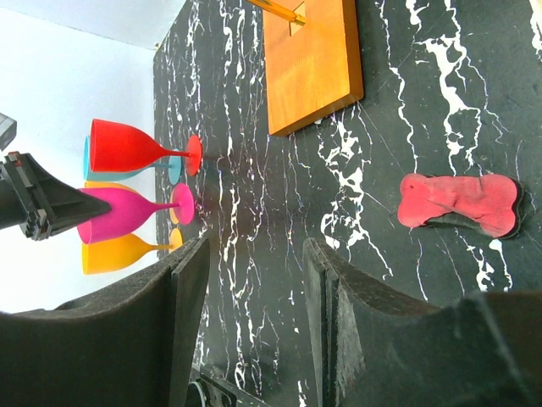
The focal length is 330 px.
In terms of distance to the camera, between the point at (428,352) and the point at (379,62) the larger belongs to the point at (379,62).
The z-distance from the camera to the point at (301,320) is 13.9 in.
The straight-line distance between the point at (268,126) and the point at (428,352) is 13.7 in.
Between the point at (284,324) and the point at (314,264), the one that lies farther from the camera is the point at (284,324).
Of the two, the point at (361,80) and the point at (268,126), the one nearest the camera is the point at (361,80).
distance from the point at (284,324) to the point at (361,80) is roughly 10.4 in
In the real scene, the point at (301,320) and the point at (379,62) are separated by 10.2 in, point to point.
